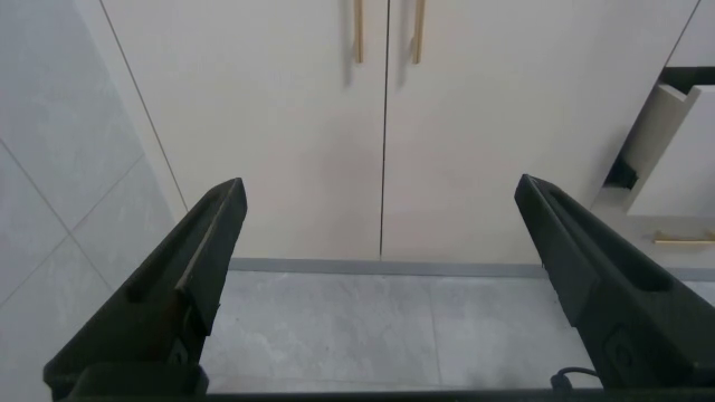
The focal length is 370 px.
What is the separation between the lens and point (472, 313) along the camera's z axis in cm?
86.0

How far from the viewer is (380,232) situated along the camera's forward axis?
787 millimetres

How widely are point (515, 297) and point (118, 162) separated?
88.5 centimetres

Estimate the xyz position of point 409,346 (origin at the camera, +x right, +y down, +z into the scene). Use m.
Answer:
(0.119, 0.319, 0.808)

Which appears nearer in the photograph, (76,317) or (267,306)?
(76,317)

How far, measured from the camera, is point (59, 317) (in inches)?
17.87

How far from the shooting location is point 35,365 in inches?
16.58

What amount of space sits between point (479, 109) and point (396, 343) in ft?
1.749

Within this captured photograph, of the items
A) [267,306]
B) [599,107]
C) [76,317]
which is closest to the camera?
[76,317]

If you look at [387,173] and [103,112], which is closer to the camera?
[103,112]

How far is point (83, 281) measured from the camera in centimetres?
49.1

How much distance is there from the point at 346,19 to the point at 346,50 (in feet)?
0.140

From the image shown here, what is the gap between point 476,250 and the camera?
32.37 inches

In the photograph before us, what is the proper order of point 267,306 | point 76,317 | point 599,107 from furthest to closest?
point 267,306
point 599,107
point 76,317

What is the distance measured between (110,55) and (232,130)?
202 mm

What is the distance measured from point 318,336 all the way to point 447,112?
564 millimetres

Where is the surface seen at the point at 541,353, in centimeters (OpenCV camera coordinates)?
(40.8, 32.8, 78.8)

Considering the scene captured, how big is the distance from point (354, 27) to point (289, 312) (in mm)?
648

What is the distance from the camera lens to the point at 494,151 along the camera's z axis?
63.7 cm

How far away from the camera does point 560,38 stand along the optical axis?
19.98 inches

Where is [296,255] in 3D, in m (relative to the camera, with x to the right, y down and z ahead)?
(-0.140, 0.117, 0.841)

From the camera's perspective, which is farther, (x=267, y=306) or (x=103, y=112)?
(x=267, y=306)

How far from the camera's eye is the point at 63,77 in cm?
46.3
